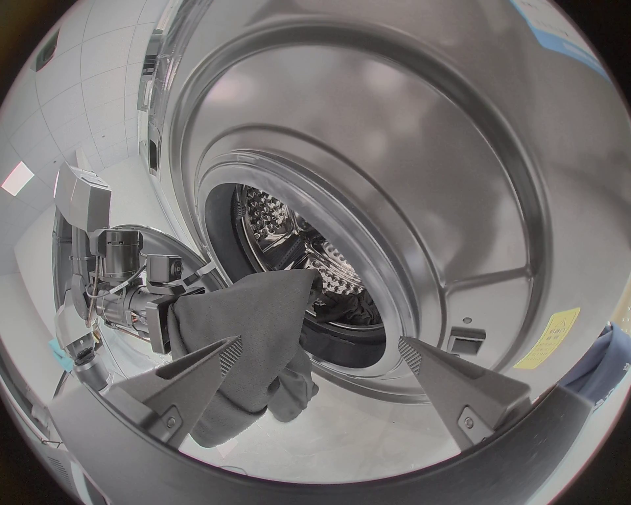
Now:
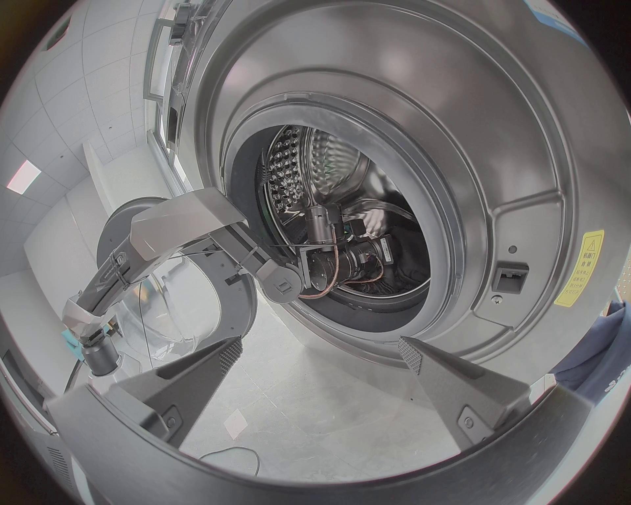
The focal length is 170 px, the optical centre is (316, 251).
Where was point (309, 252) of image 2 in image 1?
moved
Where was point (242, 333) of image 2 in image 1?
hidden
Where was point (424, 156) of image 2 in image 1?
[369, 232]
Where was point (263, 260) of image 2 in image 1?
moved
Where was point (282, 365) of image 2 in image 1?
hidden
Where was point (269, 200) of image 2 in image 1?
[247, 231]
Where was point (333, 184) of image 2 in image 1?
hidden
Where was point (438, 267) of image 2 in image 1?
[391, 328]
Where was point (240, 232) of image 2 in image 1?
moved
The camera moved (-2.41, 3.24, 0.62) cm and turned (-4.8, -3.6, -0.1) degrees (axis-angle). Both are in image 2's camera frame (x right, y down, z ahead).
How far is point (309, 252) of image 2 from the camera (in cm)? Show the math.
Same point in image 1: it moved, so can't triangulate
Depth by eye ≈ 22.9 cm
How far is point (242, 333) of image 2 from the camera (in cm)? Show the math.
Same point in image 1: hidden, so can't triangulate
Depth by eye ≈ 39.7 cm
